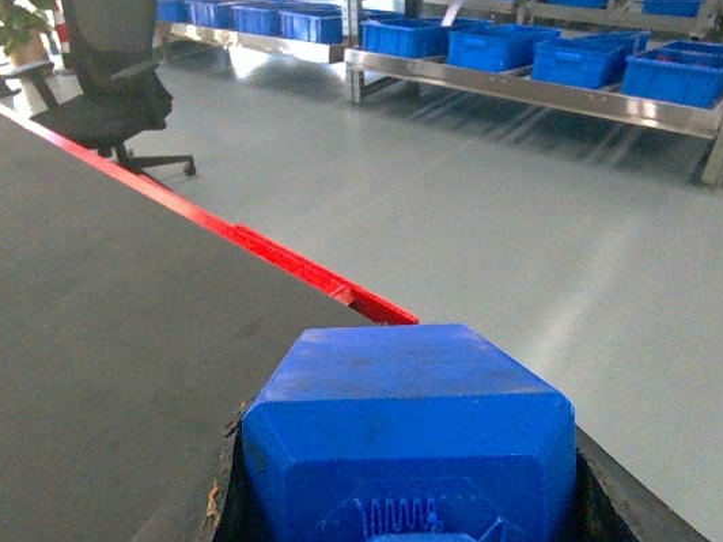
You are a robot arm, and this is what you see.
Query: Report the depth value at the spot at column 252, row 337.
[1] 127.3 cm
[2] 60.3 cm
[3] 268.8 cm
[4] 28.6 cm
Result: [2]
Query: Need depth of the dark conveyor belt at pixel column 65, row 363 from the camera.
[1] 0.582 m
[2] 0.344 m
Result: [1]
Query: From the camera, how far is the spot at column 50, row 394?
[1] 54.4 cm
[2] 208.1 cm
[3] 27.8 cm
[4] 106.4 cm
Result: [1]
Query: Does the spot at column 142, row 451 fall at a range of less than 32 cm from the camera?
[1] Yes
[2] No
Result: [2]
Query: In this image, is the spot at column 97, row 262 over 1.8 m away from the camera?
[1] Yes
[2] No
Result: [2]
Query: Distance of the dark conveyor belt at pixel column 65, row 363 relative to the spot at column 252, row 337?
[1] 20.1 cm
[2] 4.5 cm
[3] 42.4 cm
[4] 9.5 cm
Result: [1]
